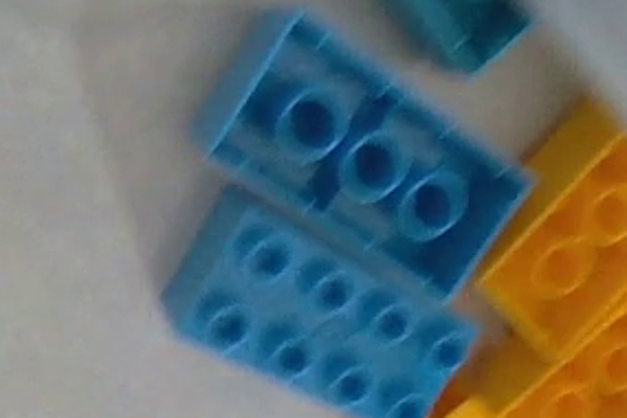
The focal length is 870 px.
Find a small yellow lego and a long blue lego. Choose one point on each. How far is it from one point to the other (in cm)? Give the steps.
Small yellow lego: at (599, 218), depth ≈ 19.3 cm
Long blue lego: at (267, 295), depth ≈ 17.9 cm
Offset across the image ≈ 7.7 cm
Depth offset = 19.3 − 17.9 = 1.4 cm
Distance = √(offset across the image² + depth offset²) = √(7.7² + 1.4²) = 7.8 cm
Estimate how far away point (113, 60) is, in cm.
17.4
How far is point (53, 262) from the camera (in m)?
0.186
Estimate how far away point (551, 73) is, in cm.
19.5
